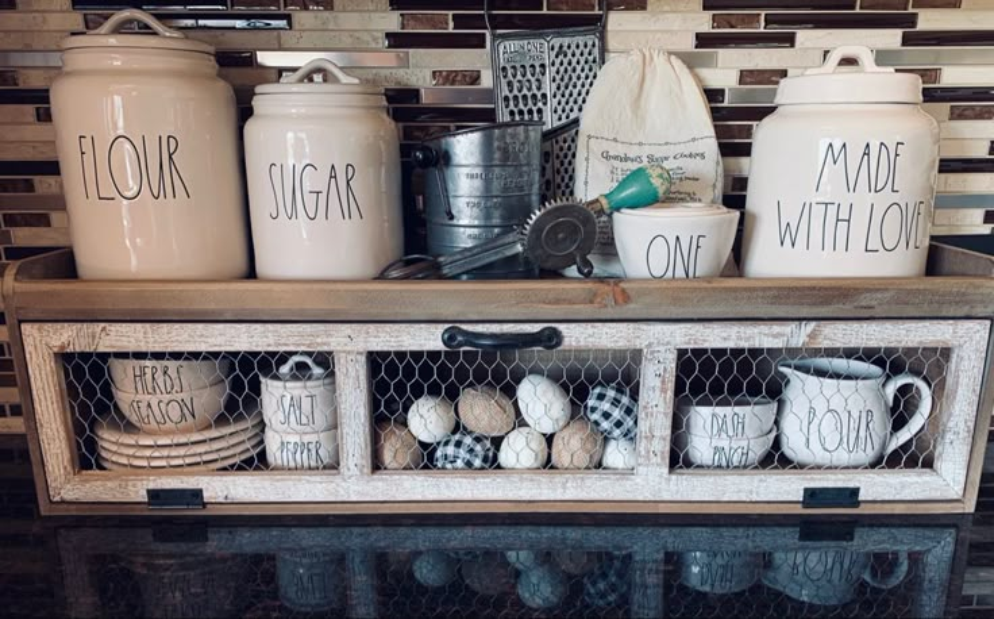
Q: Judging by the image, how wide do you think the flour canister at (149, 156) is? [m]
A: It's about 0.181 metres across.
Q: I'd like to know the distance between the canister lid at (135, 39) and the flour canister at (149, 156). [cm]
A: roughly 11.4 centimetres
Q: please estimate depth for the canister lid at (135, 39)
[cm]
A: It's 97.5 centimetres away.
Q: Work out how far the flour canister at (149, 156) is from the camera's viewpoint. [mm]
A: Estimated at 988 millimetres.
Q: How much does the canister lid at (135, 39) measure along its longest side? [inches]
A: It's about 5.9 inches long.
